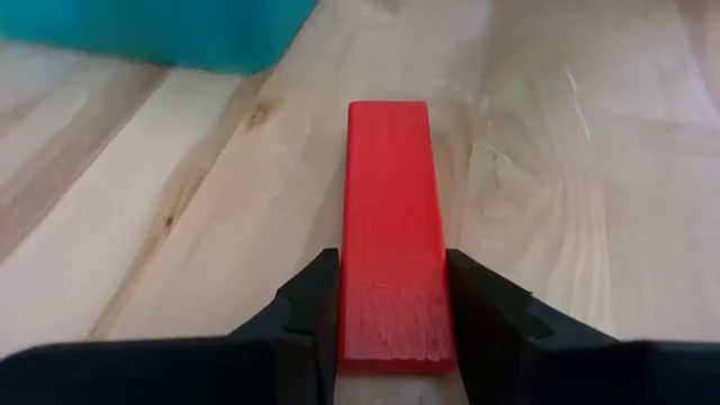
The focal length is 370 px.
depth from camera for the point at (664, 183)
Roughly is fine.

13 centimetres.

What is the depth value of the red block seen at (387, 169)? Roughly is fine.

11 centimetres.

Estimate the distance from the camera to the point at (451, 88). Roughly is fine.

16 centimetres.

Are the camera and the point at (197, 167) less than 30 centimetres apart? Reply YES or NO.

YES.

